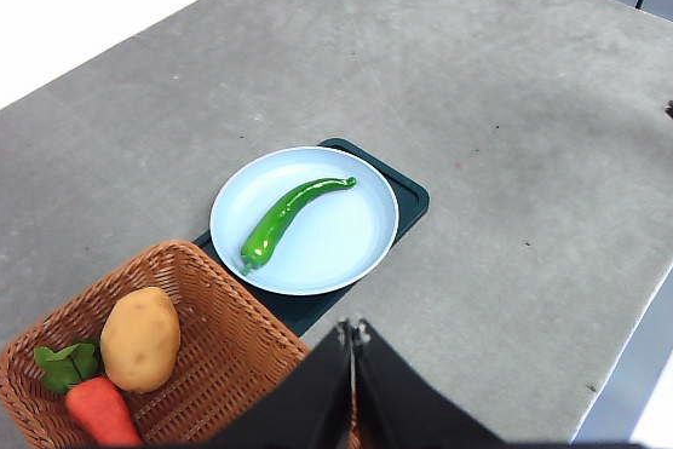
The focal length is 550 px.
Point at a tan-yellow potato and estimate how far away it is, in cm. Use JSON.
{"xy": [141, 334], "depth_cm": 45.6}
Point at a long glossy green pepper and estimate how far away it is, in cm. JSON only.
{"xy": [259, 247], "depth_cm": 57.2}
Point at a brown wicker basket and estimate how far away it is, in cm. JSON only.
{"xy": [237, 350], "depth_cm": 50.7}
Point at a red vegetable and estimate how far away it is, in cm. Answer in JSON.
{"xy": [95, 402], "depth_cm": 44.4}
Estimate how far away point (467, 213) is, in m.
0.62
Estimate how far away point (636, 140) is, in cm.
69.0
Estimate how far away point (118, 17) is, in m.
0.81
